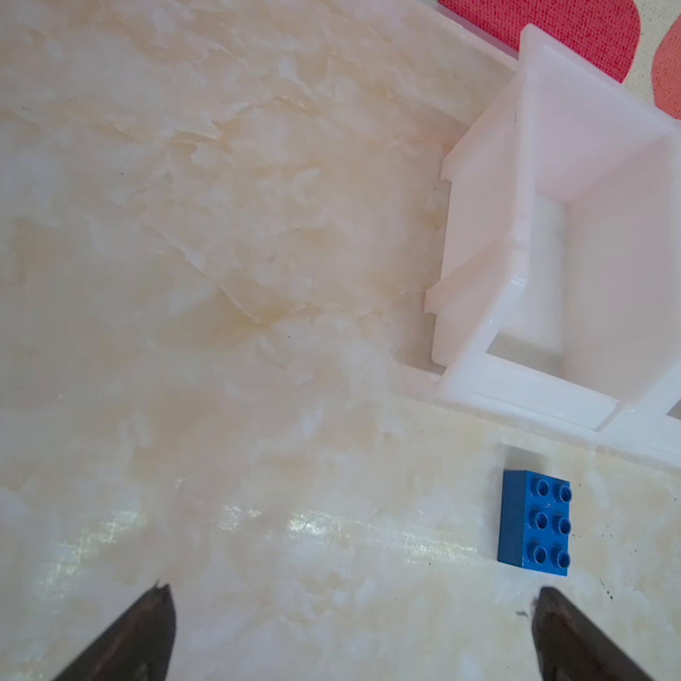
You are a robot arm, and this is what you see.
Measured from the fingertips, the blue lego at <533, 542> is 6.7 inches away.
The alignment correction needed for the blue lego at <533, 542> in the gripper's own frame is 3.9 inches to the right and 3.7 inches down.
